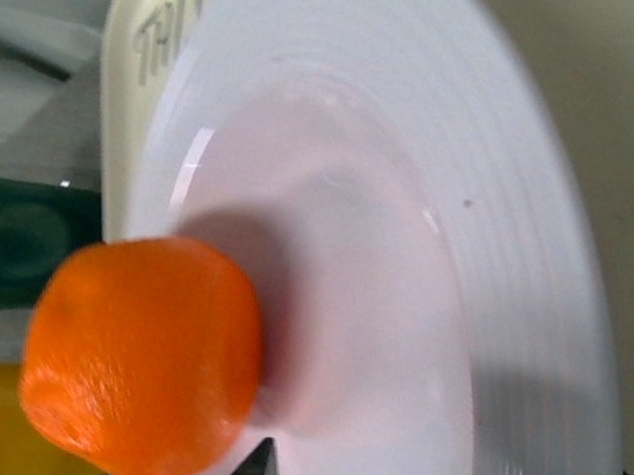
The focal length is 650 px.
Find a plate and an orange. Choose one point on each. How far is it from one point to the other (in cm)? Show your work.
Plate: pixel (352, 136), depth: about 16.7 cm
Orange: pixel (146, 341), depth: about 17.3 cm
Gap in the image plane: about 7.6 cm
Depth gap = 17.3 - 16.7 = 0.6 cm
Total distance = sqrt(gap in the image plane^2 + depth gap^2) = sqrt(7.6^2 + 0.6^2) = 7.6 cm
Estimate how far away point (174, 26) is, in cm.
27.8
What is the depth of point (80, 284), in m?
0.179
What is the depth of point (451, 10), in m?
0.113
